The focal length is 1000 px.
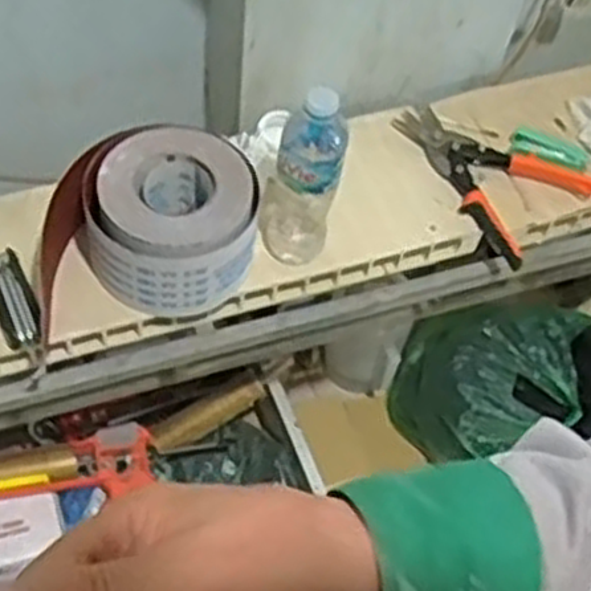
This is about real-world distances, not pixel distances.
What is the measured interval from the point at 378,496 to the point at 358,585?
3.2 centimetres

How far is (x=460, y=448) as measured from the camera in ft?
4.567

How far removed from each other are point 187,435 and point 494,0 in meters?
0.673

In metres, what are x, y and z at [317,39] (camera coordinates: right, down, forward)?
(0.023, -0.276, 1.115)

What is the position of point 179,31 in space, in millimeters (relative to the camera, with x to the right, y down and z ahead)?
(-132, -297, 1162)

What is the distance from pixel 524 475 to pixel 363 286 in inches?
32.50

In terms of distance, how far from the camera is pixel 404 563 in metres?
0.295

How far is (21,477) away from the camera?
1265 millimetres

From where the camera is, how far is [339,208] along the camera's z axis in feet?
3.672

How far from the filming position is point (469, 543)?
30.4cm

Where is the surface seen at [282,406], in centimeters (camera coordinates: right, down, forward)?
(-1.7, 15.3, 136.9)

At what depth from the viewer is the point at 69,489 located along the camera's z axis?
1279mm

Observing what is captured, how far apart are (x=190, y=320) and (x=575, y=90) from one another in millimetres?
557

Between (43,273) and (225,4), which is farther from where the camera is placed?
(225,4)

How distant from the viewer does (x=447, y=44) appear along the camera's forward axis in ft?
4.007

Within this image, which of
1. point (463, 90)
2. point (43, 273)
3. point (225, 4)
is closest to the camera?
point (43, 273)

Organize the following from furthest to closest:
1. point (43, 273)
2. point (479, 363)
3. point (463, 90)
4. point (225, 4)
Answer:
1. point (479, 363)
2. point (463, 90)
3. point (225, 4)
4. point (43, 273)

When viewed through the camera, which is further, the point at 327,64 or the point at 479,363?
the point at 479,363

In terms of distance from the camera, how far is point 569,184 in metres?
1.159

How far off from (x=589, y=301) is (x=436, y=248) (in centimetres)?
62.1

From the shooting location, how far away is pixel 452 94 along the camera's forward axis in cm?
126.4

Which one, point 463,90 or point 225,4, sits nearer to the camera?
point 225,4
